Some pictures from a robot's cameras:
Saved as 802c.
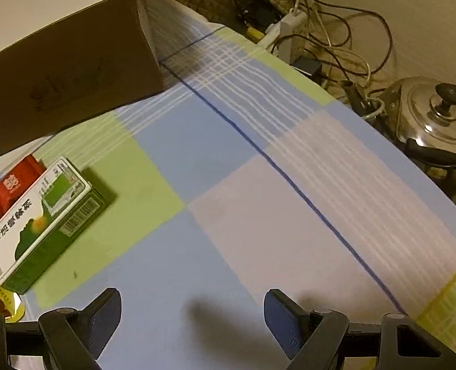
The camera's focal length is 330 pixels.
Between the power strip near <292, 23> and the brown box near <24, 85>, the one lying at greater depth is the power strip.
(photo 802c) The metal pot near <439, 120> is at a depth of 0.45 m.
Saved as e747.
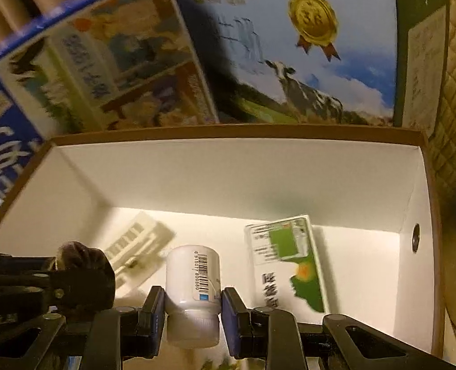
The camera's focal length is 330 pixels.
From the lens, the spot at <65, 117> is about 0.31 m away.
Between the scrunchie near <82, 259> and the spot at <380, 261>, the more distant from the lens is the spot at <380, 261>.
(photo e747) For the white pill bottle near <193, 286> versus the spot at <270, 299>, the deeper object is the spot at <270, 299>.
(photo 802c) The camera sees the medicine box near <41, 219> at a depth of 0.24 m.
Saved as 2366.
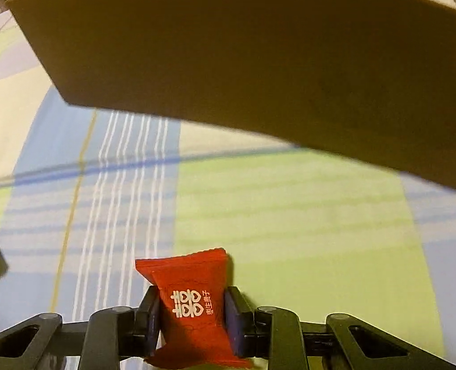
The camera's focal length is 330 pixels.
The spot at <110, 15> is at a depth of 0.17 m.
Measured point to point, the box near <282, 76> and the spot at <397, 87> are 0.06 m apart.
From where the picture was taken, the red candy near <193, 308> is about 0.13 m away.
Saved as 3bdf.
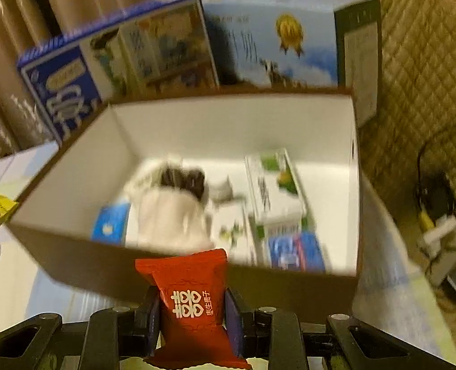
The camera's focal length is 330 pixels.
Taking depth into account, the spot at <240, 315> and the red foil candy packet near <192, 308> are 0.03 m apart.
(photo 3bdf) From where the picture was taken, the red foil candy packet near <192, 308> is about 0.13 m away.
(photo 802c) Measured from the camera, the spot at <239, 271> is 0.23 m away.
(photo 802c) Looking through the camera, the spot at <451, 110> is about 0.44 m away.
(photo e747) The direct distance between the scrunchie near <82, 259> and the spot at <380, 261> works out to 0.23 m.
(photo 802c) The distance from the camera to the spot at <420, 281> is 0.20 m.
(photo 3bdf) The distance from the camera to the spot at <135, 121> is 0.48 m.
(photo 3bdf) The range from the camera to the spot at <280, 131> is 0.43 m.
